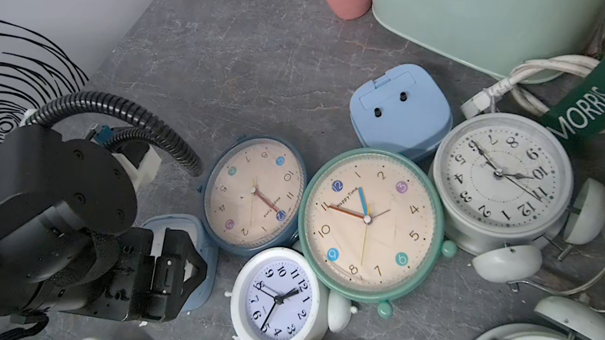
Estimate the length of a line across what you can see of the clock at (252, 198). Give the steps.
True size ≈ 12.5 cm
Edges: (241, 255), (264, 136)
Size in pixels = √((264 − 241)² + (255 − 136)²) = 121 px
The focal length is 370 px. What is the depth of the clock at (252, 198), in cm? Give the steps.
Depth = focal length × true size / size in pixels = 370 × 12.5 / 121 = 38.2 cm
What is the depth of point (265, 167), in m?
0.401
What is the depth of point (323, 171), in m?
0.339
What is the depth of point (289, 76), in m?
0.482
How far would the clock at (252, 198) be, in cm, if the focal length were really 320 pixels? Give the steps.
Depth = focal length × true size / size in pixels = 320 × 12.5 / 121 = 33.1 cm
